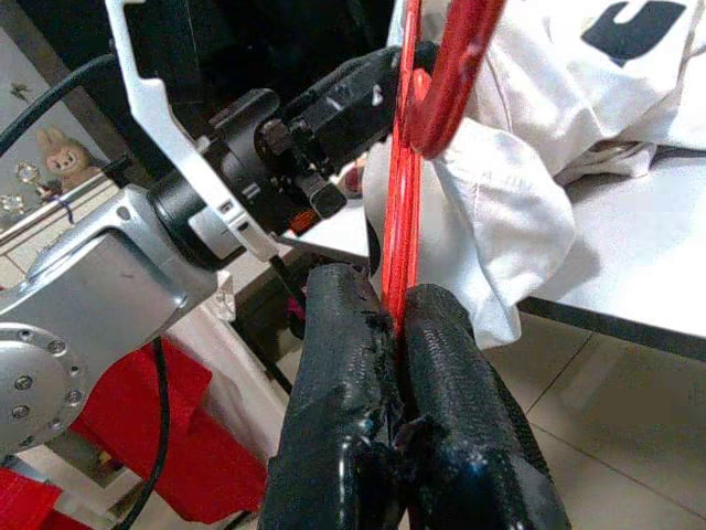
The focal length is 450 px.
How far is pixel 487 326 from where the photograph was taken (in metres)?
0.25

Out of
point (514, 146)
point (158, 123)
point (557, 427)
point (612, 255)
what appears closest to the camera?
point (158, 123)

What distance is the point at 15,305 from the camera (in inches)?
6.68

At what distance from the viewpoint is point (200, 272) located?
0.20 m

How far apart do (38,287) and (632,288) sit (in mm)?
282

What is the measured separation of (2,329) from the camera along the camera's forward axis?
16.9cm

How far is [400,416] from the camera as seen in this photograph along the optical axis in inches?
2.45

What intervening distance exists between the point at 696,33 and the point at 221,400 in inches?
34.64

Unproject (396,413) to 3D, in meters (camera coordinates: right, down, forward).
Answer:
(0.006, 0.021, 0.061)

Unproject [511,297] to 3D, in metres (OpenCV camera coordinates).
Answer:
(0.084, 0.019, 0.235)

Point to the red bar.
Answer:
(402, 221)

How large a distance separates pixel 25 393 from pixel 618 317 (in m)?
0.28

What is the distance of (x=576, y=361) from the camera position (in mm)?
953

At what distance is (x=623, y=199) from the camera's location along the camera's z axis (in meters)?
0.30

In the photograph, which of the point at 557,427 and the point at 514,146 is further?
the point at 557,427

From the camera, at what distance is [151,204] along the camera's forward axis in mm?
191
